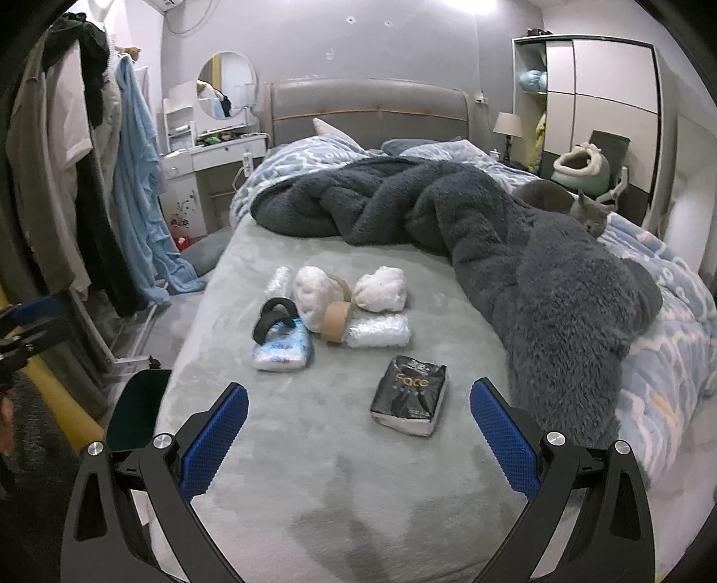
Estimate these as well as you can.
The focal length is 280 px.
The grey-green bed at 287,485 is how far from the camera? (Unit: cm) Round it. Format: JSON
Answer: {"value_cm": 17}
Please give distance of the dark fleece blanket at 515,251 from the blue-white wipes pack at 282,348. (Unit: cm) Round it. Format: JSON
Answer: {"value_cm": 32}
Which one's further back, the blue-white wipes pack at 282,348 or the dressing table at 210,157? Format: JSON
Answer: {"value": "dressing table"}
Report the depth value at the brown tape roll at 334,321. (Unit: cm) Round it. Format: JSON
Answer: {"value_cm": 28}
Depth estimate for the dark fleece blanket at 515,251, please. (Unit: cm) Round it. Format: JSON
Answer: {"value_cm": 33}
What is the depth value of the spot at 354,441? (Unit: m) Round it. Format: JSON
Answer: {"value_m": 0.20}
